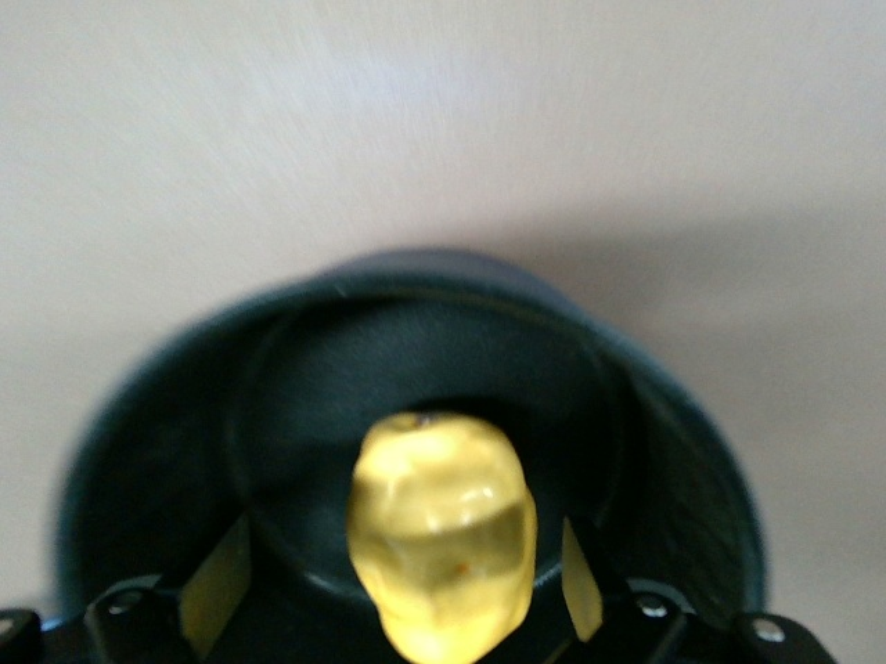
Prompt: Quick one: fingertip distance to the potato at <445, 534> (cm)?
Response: about 1.2 centimetres

